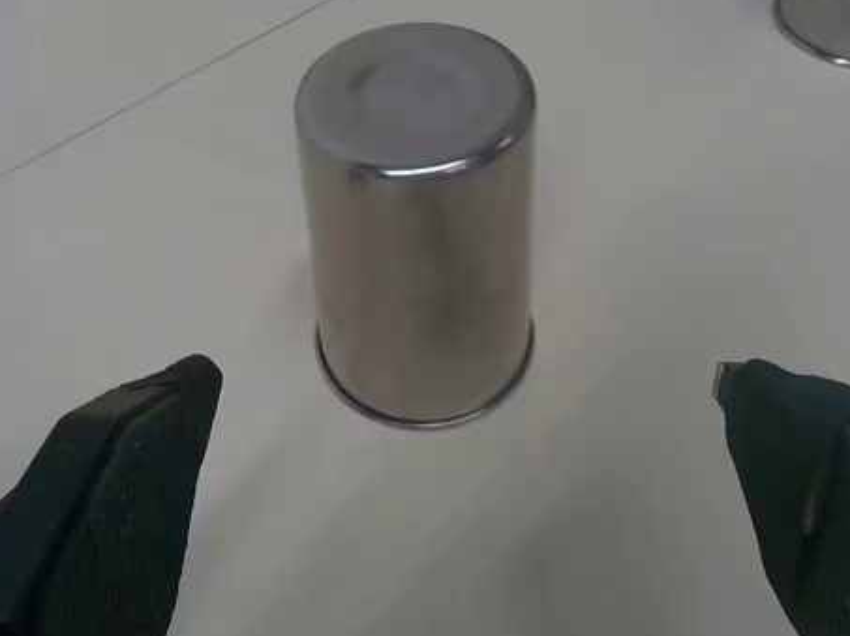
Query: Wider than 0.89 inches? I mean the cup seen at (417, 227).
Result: Yes.
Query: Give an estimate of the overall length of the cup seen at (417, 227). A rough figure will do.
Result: About 4 inches.
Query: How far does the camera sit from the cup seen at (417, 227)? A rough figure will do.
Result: About 6 inches.
